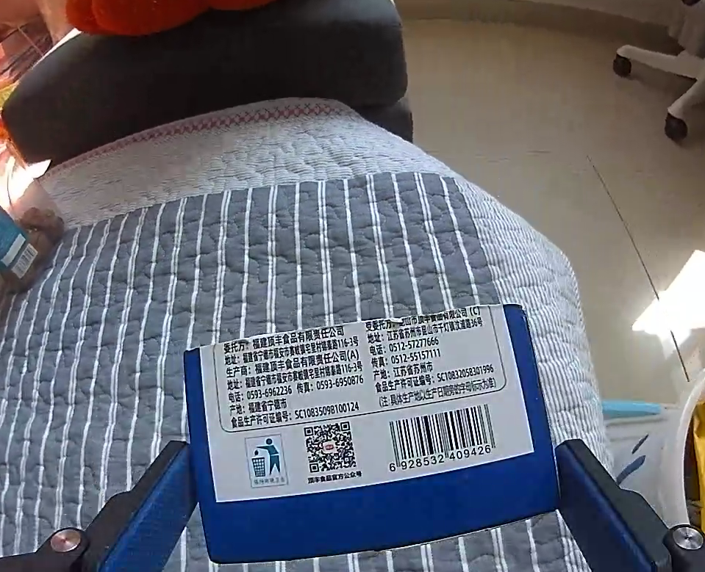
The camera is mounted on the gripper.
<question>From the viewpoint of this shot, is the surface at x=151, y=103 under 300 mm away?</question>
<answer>no</answer>
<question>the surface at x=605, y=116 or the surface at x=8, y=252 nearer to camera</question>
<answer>the surface at x=8, y=252</answer>
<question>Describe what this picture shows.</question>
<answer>A gripper holds a blue and white box, with its printed label and barcode facing up, above a grey and white striped quilted cover in a room with a tiled floor.</answer>
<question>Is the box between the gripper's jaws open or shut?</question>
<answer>It looks shut.</answer>
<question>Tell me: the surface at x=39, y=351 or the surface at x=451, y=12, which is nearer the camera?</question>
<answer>the surface at x=39, y=351</answer>
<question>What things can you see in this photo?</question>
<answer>A box with a printed label, a gripper, a striped quilted cover, a dark cushion, a container at the left edge, and white legs with black casters on a tiled floor.</answer>
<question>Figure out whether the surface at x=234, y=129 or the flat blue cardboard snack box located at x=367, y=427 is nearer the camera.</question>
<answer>the flat blue cardboard snack box located at x=367, y=427</answer>
